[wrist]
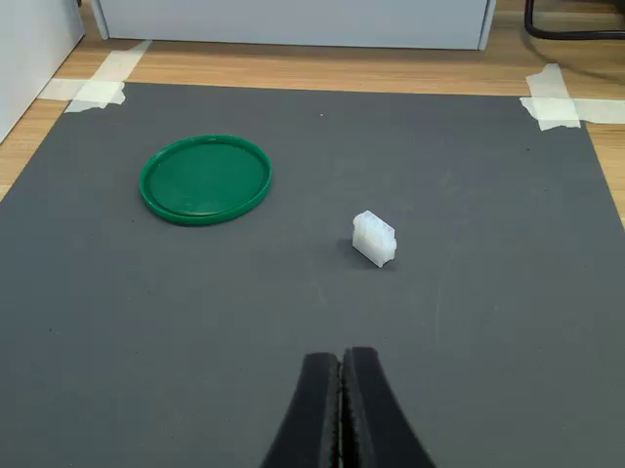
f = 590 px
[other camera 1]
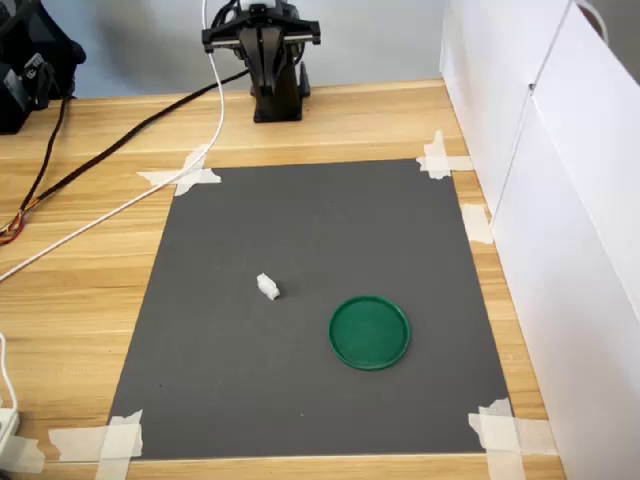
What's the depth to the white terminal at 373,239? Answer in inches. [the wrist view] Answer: 13.7 inches
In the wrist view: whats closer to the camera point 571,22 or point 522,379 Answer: point 522,379
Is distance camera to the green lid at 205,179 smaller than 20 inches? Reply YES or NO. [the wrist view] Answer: YES
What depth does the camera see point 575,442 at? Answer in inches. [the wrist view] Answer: 10.8 inches
